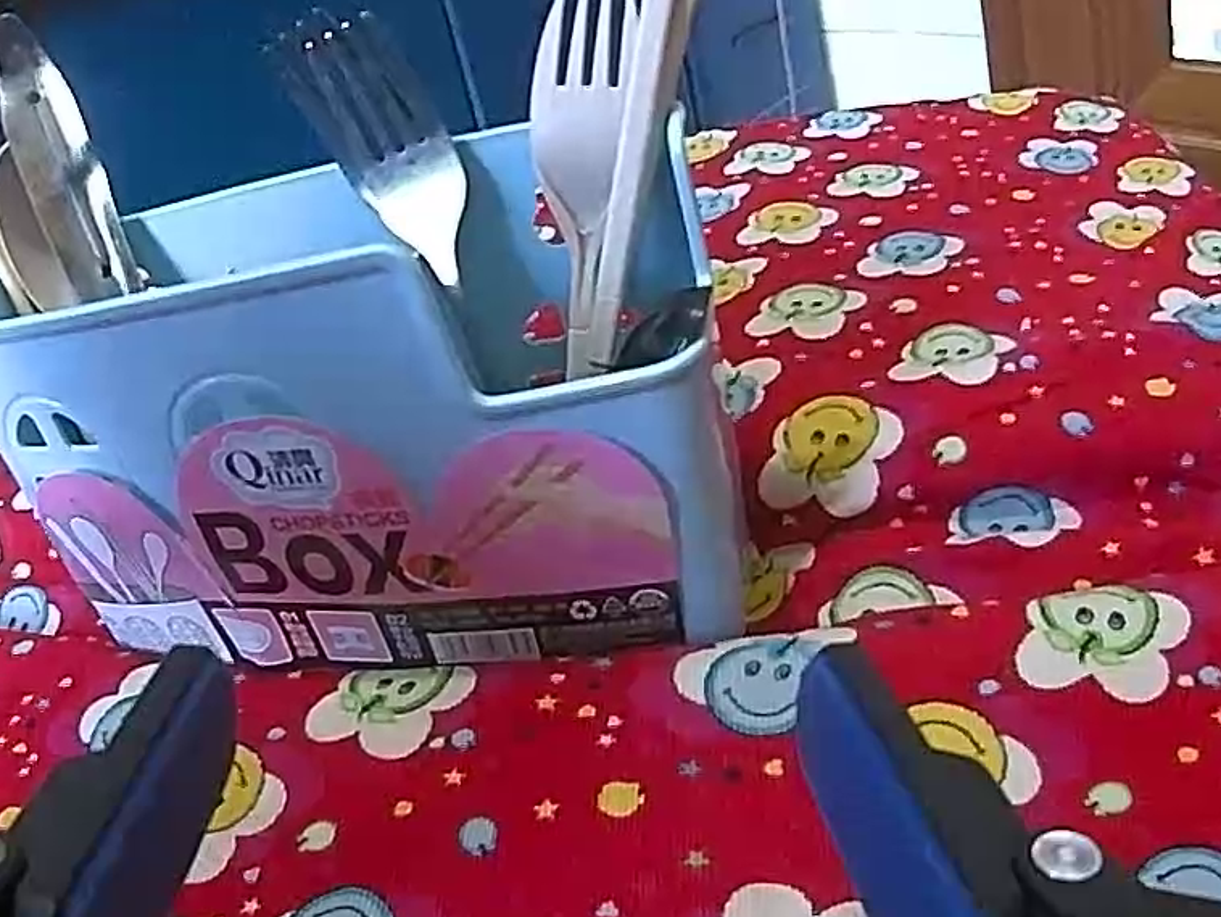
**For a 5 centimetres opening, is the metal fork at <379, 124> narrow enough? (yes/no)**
Yes

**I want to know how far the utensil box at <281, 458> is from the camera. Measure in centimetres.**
21.1 centimetres

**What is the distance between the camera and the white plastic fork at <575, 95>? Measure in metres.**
0.220 metres

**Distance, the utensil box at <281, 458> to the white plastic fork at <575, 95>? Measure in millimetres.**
106 millimetres

